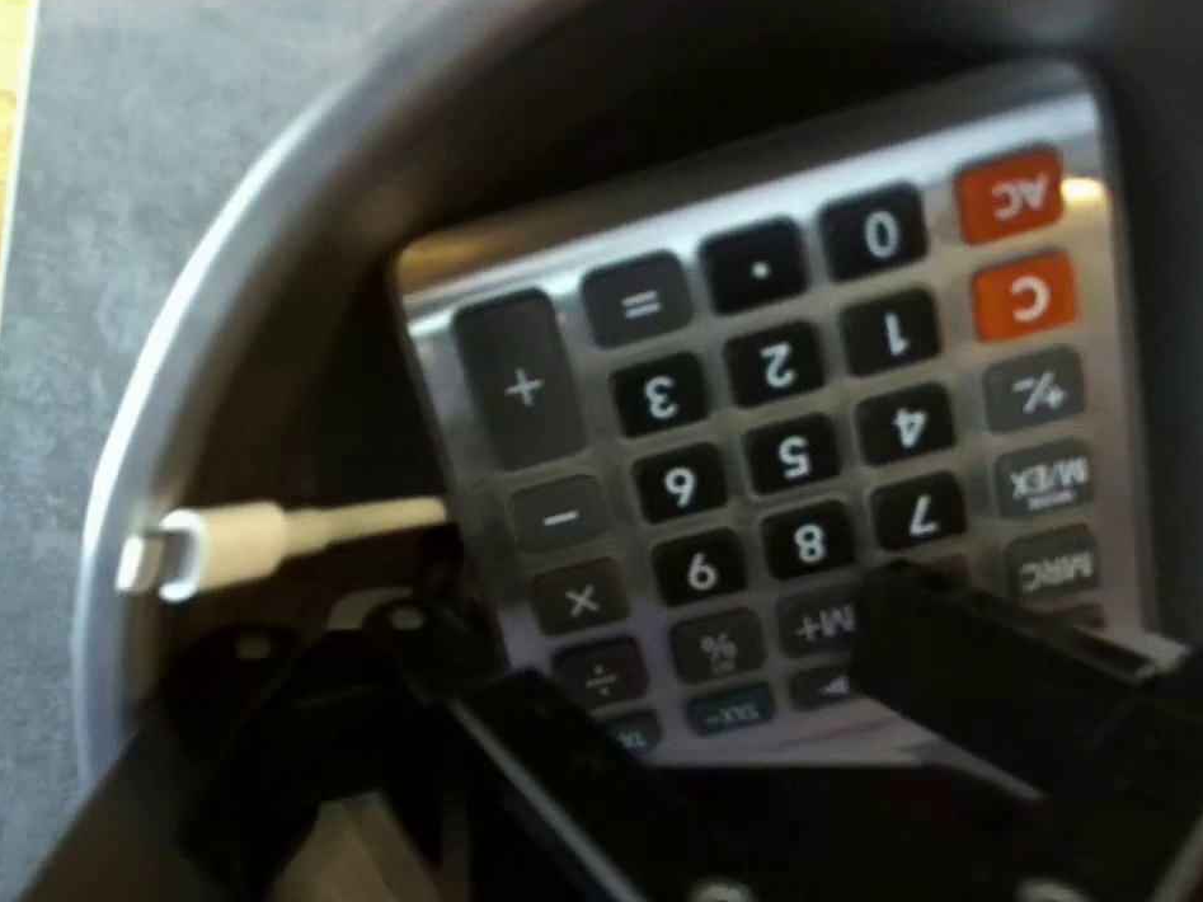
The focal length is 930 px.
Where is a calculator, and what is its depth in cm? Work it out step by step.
Pixel: (751, 413)
Edges: (479, 566), (1127, 378)
Apparent size = sqrt((1127 - 479)**2 + (566 - 378)**2) = 675 px
Physical size ~ 9.7 cm
Distance = focal length * physical size / apparent size = 930 * 9.7 / 675 = 13.4 cm
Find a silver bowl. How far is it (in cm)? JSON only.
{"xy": [181, 332], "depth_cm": 10.2}
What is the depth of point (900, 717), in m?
0.142
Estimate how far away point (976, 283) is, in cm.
12.8
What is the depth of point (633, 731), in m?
0.146
